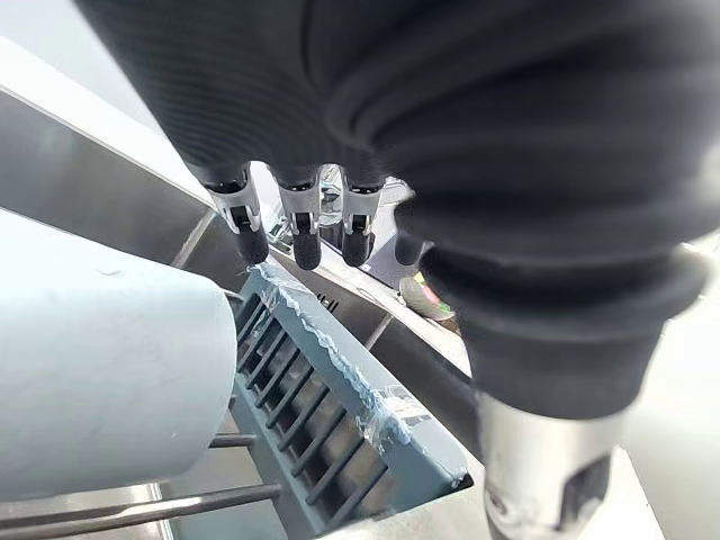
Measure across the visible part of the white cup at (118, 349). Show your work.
Physical size ≈ 7.3 cm
Edges: (118, 251), (118, 487)
Size in the image = 487 − 251 = 236 px
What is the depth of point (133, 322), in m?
0.100
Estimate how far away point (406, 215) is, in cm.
7.2
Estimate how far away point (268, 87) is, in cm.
6.9
